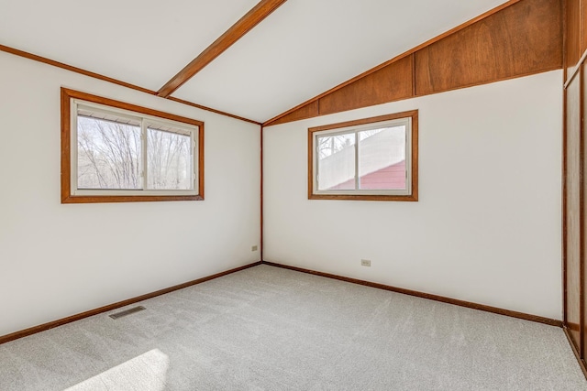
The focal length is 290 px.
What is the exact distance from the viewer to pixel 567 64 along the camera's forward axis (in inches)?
98.5

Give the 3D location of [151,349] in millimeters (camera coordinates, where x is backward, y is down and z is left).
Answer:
(-2262, 1210, 1113)

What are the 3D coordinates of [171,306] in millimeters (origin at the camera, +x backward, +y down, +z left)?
(-3133, 1207, 1332)

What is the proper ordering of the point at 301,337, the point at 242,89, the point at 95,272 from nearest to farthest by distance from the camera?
the point at 301,337 < the point at 95,272 < the point at 242,89

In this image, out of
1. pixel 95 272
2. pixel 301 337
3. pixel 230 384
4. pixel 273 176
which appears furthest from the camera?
pixel 273 176

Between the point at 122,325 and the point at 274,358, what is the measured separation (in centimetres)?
154

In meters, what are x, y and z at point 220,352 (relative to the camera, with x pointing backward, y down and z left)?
(-2.23, 1.21, 0.56)

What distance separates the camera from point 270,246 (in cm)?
492

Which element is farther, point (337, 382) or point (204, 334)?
point (204, 334)

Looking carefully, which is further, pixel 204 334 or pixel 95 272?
pixel 95 272

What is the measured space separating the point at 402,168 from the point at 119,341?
134 inches

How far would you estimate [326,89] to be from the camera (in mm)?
4027

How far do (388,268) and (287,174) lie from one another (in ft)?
6.82

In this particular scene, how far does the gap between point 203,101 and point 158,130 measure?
27.5 inches

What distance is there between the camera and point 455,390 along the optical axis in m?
1.78

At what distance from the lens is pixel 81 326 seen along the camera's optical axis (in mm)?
2650

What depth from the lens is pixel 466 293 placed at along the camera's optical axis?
3086 millimetres

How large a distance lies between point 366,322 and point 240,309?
1.28 meters

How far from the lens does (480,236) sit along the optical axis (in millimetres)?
2998

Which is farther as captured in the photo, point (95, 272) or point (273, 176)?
point (273, 176)

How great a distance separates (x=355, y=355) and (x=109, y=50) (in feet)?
10.9

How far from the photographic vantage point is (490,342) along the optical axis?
2.33 meters

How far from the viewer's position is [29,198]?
2.52 metres
